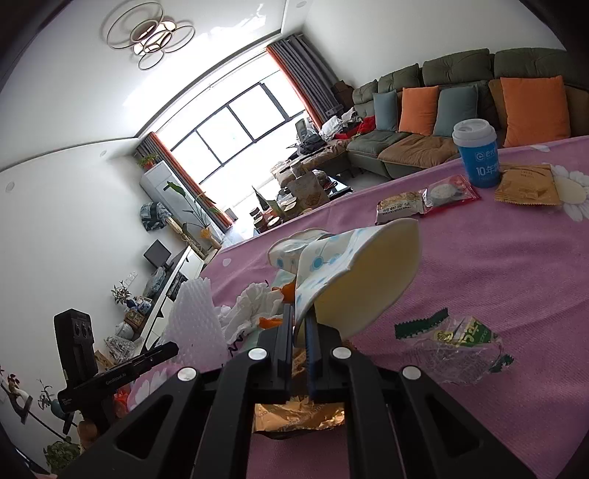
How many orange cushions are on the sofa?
Two
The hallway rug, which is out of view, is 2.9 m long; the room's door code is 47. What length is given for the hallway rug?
The hallway rug is given as 2.9 m long.
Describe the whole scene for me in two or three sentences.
A black gripper reaches over a surface with a purple flowered cover, where crumpled paper, wrappers and other litter are scattered. Behind it is a living room with a long cushioned sofa, a bright window with dark curtains and a ceiling light made of rings. The view is tilted, so the room appears to lean.
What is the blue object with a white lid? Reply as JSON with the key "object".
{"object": "cup"}
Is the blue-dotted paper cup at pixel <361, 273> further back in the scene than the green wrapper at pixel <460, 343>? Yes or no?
Yes.
